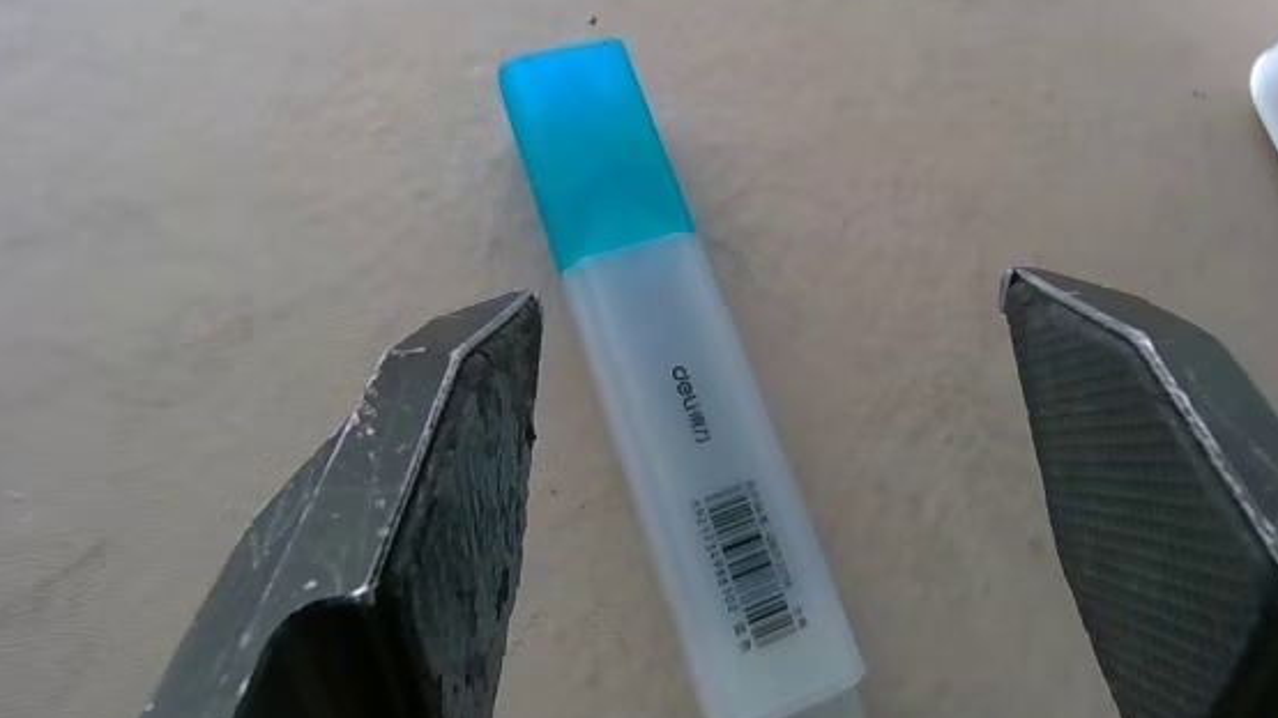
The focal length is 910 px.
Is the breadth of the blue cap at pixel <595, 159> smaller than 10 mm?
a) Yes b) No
b) No
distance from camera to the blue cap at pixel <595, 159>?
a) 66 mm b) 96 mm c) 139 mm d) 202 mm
c) 139 mm
